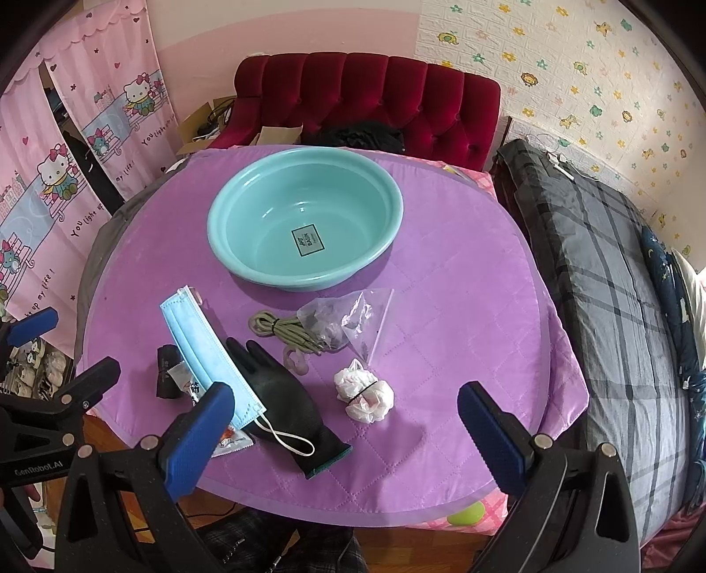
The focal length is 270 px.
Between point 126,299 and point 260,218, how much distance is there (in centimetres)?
29.4

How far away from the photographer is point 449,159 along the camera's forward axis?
1.075 m

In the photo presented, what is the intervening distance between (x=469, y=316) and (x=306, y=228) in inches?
11.53

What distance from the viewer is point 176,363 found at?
0.318 m

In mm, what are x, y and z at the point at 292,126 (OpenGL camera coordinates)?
(-263, 842, -1052)

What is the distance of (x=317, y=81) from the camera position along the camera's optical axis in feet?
2.923

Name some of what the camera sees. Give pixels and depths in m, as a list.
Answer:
- teal basin [305, 221]: 0.444 m

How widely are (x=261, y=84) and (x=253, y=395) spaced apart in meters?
1.324

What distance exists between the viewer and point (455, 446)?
28.7 centimetres

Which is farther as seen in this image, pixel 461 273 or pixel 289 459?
pixel 461 273

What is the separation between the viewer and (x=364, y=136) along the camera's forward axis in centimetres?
92.4

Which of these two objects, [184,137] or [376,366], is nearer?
[376,366]

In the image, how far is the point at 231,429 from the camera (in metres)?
0.279

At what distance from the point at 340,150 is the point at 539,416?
1.678 ft

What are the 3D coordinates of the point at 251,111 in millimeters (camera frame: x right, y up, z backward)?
(-460, 920, -983)

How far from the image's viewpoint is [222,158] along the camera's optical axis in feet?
1.742

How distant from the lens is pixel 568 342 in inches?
12.39

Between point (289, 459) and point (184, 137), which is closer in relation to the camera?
point (289, 459)
